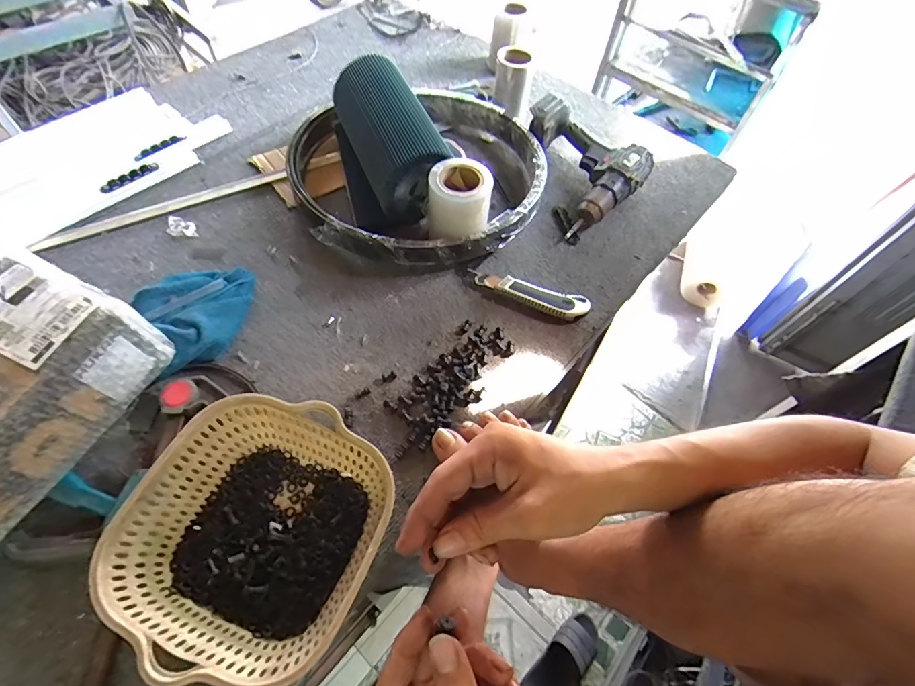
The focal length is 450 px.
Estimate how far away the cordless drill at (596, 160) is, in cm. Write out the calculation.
Edges: (533, 104), (618, 204)
Actual size across the line of sight ≈ 20.6 cm
Size in the image = sqrt((618 - 533)^2 + (204 - 104)^2) = 131 px
Distance from the camera = focal length * actual size / size in the image = 450 * 20.6 / 131 = 70.8 cm
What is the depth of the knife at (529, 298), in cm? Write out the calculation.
Edges: (467, 272), (591, 306)
Actual size across the line of sight ≈ 17.1 cm
Size in the image = sqrt((591 - 467)^2 + (306 - 272)^2) = 129 px
Distance from the camera = focal length * actual size / size in the image = 450 * 17.1 / 129 = 59.7 cm
